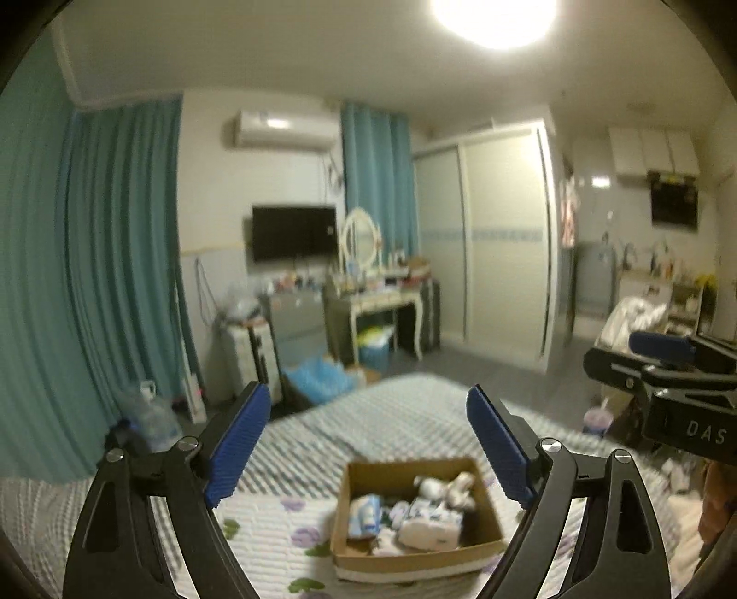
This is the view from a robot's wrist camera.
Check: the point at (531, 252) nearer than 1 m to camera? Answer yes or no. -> no
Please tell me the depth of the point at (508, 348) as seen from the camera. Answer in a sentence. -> The range from the camera to the point at (508, 348) is 2.30 m.
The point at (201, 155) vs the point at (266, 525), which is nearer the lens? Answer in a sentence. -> Between the point at (201, 155) and the point at (266, 525), the lens is nearest to the point at (266, 525).
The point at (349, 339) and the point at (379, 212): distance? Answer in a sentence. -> Measured point to point, the point at (349, 339) and the point at (379, 212) are 1.23 m apart.
